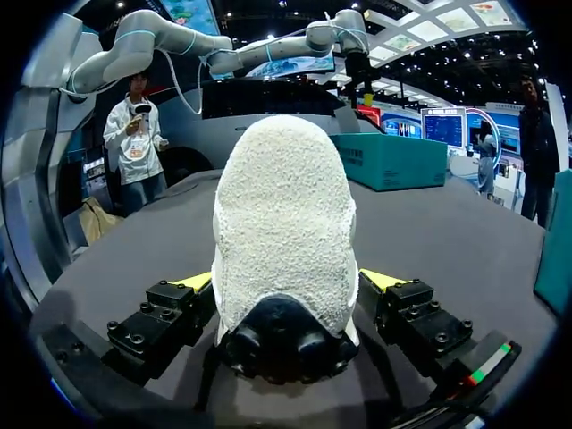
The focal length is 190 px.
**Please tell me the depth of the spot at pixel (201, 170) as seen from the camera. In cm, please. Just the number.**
237

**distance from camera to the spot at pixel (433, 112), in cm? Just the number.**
469

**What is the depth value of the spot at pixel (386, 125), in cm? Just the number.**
556

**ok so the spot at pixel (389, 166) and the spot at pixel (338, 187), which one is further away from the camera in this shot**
spot at pixel (389, 166)

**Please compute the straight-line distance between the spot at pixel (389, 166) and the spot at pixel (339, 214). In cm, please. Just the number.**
42

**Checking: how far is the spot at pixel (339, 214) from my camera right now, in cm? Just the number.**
6

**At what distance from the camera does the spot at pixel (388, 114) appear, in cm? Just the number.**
547

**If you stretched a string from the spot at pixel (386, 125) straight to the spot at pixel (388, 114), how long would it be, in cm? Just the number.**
43

